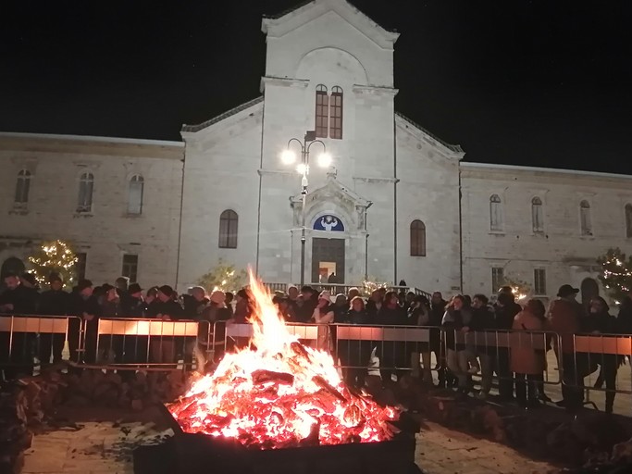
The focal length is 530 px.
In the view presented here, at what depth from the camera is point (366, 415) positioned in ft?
19.1

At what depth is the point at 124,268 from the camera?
92.1 ft

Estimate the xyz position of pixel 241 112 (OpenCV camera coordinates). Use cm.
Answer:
(-402, -669, 2838)

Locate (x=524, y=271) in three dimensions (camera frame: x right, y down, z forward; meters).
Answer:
(12.64, 2.11, 31.74)

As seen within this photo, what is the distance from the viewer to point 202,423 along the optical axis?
5492mm

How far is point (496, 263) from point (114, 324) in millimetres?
25943

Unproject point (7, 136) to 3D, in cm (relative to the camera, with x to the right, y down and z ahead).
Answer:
(-1632, -532, 2823)

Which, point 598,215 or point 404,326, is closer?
point 404,326

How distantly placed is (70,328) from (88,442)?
347 cm

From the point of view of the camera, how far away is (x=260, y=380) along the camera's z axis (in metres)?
5.86

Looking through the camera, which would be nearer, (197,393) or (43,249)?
(197,393)

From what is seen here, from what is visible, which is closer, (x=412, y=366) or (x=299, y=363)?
(x=299, y=363)

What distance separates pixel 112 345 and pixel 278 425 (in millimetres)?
5823

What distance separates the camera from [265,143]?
28196 mm

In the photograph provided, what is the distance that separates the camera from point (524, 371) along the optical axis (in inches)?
353

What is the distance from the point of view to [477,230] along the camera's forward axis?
3129 cm

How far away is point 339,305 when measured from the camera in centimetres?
1193

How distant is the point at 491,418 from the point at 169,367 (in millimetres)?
5875

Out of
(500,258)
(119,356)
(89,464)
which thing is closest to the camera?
(89,464)

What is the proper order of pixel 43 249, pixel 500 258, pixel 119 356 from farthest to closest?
1. pixel 500 258
2. pixel 43 249
3. pixel 119 356

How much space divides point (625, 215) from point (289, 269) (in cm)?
2279

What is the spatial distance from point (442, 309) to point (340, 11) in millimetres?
23032

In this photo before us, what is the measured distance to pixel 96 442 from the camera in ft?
23.2
